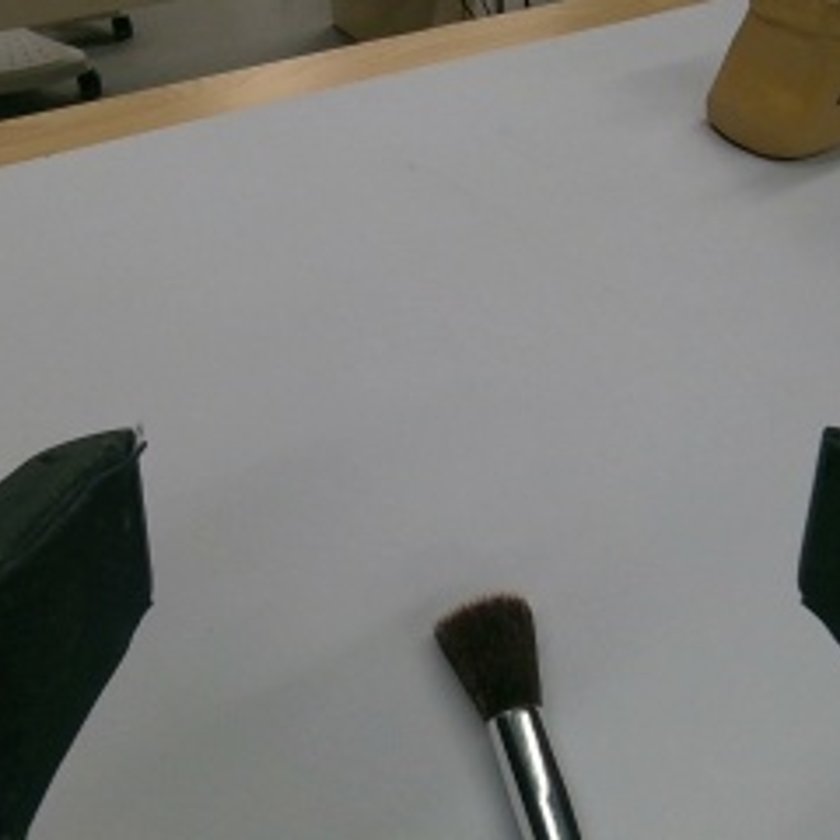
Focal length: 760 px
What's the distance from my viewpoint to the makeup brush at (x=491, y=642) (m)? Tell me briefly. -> About 0.196 m from the camera.
